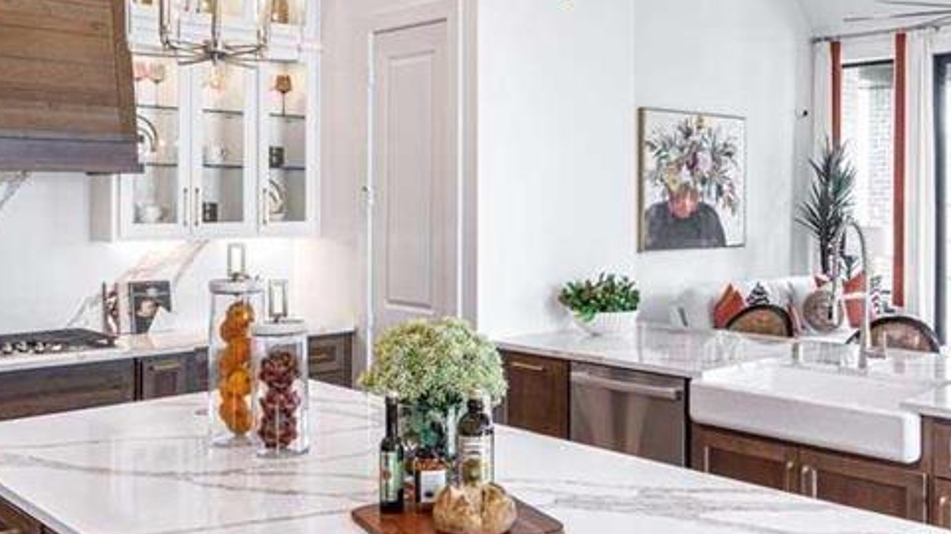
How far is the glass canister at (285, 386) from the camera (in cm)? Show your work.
Endpoints: (281, 320), (283, 452)
Real span: about 30.5 cm
Apparent span = sqrt((283 - 281)^2 + (452 - 320)^2) = 132 px
Focal length: about 1080 px
Depth = focal length * real span / apparent span = 1080 * 30.5 / 132 = 249.5 cm
